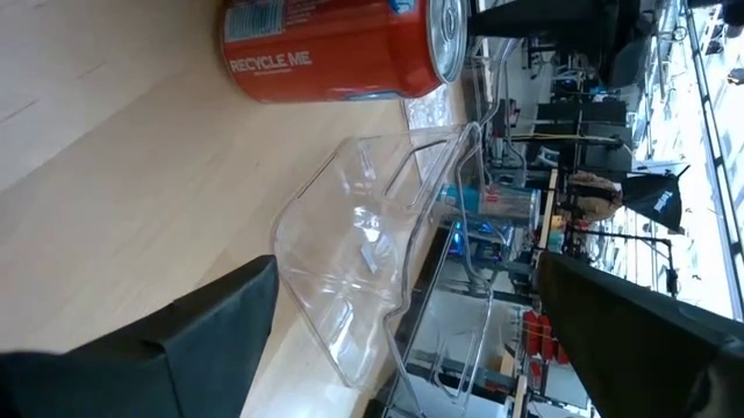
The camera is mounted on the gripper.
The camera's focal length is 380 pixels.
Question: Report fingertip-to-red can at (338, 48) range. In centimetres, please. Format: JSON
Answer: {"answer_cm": 12.4}

